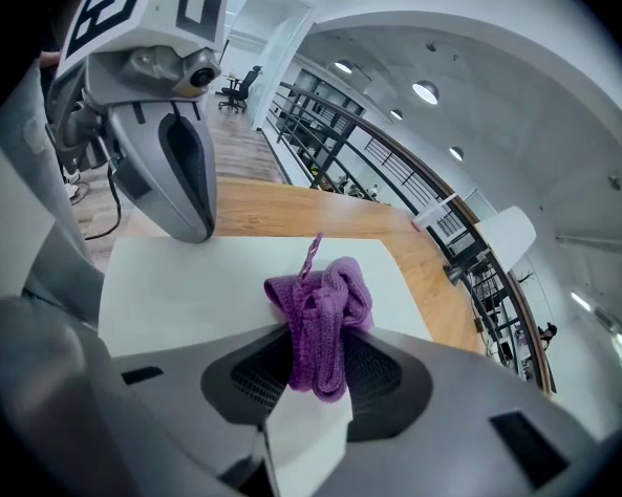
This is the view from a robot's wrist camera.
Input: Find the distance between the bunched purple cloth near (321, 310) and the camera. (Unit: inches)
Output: Around 4 in
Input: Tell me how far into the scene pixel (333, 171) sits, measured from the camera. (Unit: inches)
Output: Around 152 in
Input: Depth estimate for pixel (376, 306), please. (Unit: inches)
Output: Around 6 in
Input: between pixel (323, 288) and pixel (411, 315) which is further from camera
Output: Pixel (411, 315)
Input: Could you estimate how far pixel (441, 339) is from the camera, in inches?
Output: Around 11 in
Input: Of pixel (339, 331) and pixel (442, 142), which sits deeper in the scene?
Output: Pixel (442, 142)
